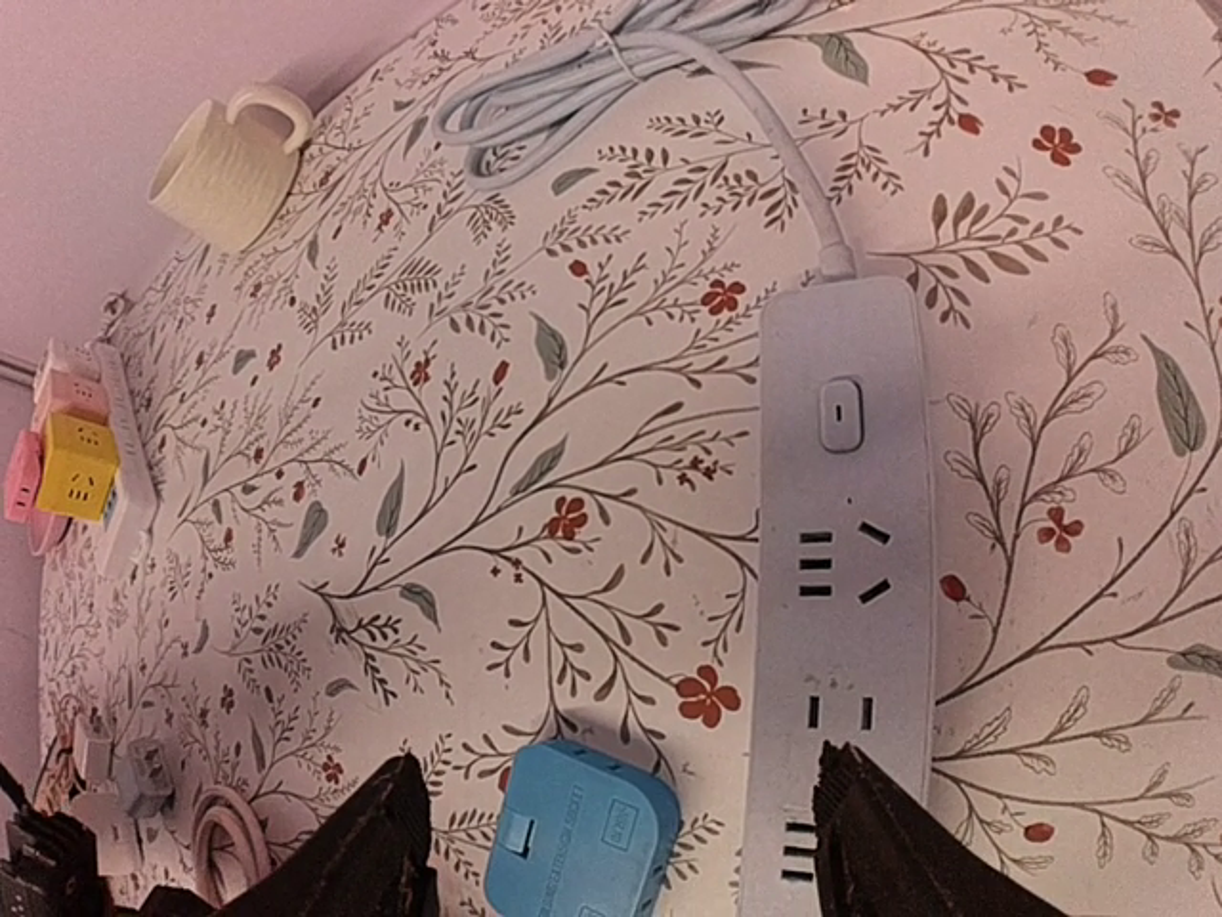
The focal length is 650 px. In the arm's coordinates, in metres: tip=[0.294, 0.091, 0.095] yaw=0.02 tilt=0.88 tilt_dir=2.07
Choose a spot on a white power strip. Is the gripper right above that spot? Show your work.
White power strip: at (846, 524)
Spot straight below the gripper: (748, 739)
Offset right in the image ≈ 0.028 m
Offset up in the image ≈ 0.049 m
Image right, in the arm's axes = (cos(yaw), sin(yaw)) = (cos(0.02), sin(0.02)) = (1.000, 0.020)
Image up, in the arm's axes = (-sin(yaw), cos(yaw)) = (-0.020, 1.000)
Move = offset right × image right + offset up × image up = 0.028 × (1.000, 0.020) + 0.049 × (-0.020, 1.000) = (0.027, 0.050) m
New position = tip + move = (0.294, 0.091) + (0.027, 0.050) = (0.321, 0.141) m
Distance to move = √(0.027² + 0.050²) = 0.057 m
Lined up (within 0.02 m)? 0.057 ≥ 0.02, so no
